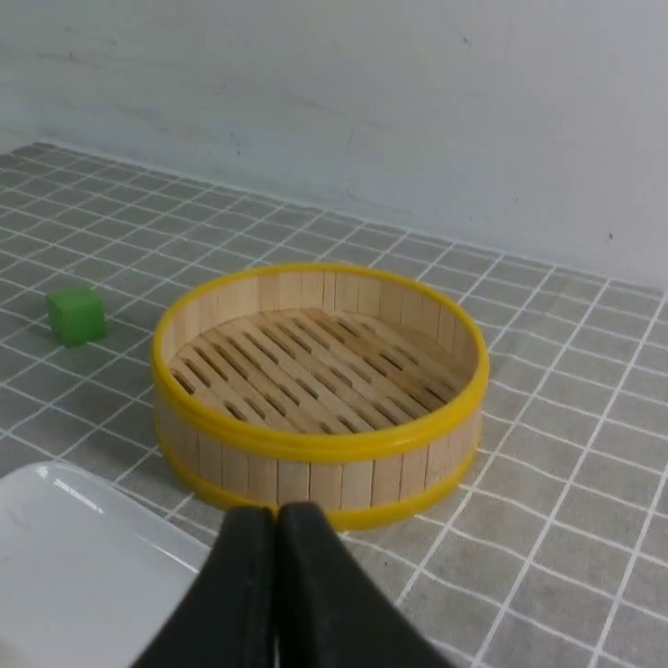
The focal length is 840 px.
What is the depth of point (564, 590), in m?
0.462
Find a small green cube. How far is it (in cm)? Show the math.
Position in the image: (75, 314)
Edge pixels: (70, 288), (84, 344)
Span in the image = sqrt((84 - 70)**2 + (344 - 288)**2) = 58 px
True span ~ 4.7 cm
Distance = focal length * true span / span in the image = 840 * 4.7 / 58 = 68.1 cm
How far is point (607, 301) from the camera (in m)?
0.729
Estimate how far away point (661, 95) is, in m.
0.679
